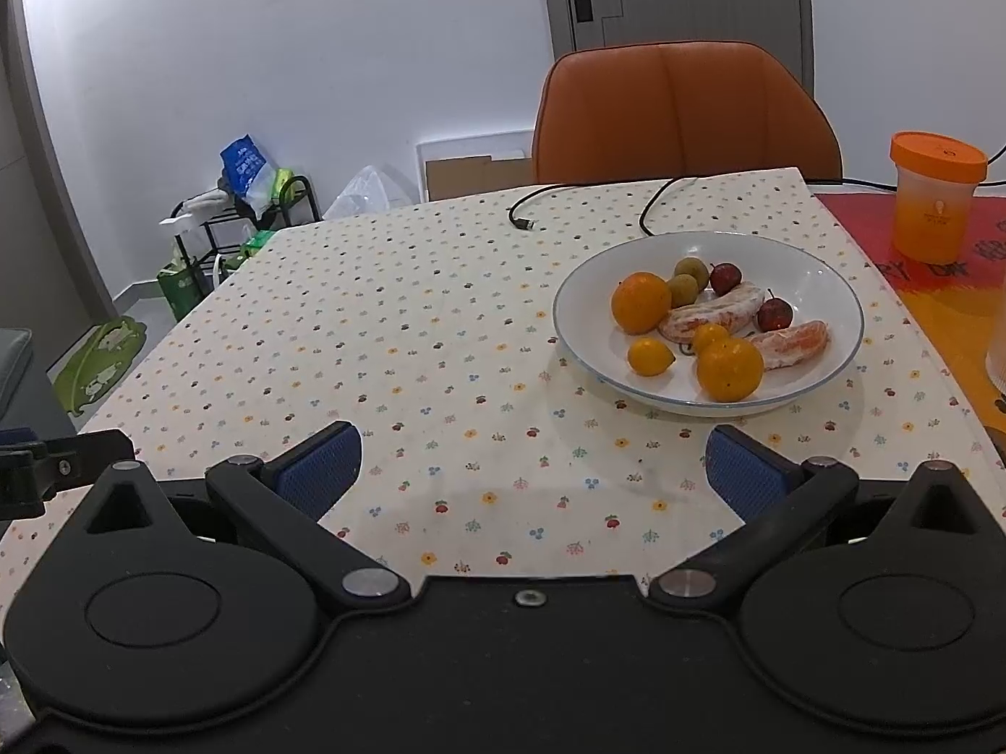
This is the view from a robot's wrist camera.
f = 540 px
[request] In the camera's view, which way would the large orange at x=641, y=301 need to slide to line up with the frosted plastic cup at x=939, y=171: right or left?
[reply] Right.
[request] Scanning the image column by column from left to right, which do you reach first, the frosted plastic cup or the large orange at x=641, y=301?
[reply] The large orange.
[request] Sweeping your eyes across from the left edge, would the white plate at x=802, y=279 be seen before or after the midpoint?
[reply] After.
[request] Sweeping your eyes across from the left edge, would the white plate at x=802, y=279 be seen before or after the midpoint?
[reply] After.
